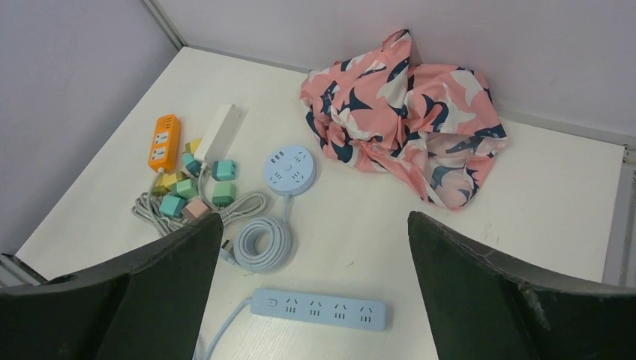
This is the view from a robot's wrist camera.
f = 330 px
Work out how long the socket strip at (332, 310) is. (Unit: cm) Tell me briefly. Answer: 22.6 cm end to end.
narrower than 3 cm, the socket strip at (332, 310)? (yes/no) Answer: no
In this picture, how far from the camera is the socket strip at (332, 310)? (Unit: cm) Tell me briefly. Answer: It's roughly 53.0 cm from the lens.
